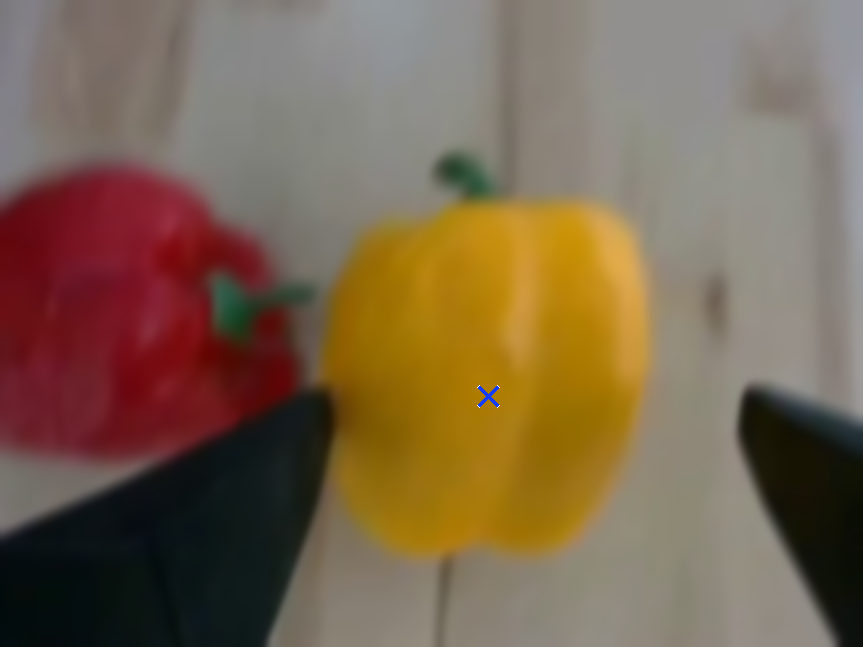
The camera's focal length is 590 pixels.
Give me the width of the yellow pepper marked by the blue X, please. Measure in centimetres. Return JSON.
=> {"answer_cm": 6.3}
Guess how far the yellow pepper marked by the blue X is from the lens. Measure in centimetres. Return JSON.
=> {"answer_cm": 10.4}
